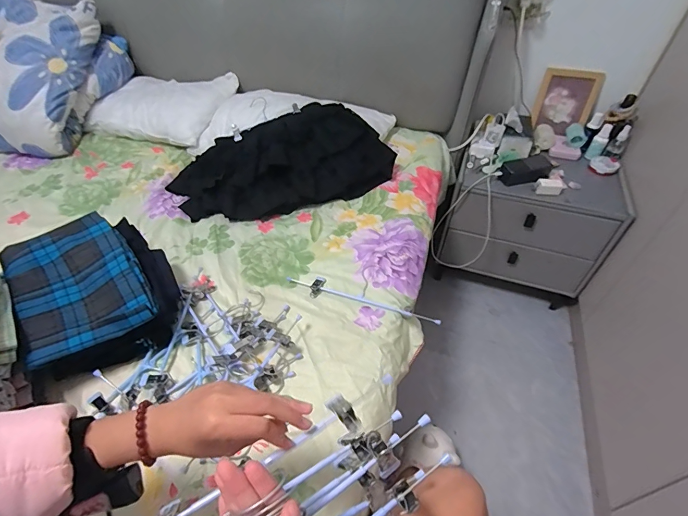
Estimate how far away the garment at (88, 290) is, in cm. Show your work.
Edge pixels: (13, 310), (138, 261)
Physical size ≈ 23.1 cm
Size in the image = √((138 − 13)² + (310 − 261)²) = 134 px
Focal length ≈ 390 px
Depth = focal length × physical size / size in the image = 390 × 23.1 / 134 = 67.2 cm
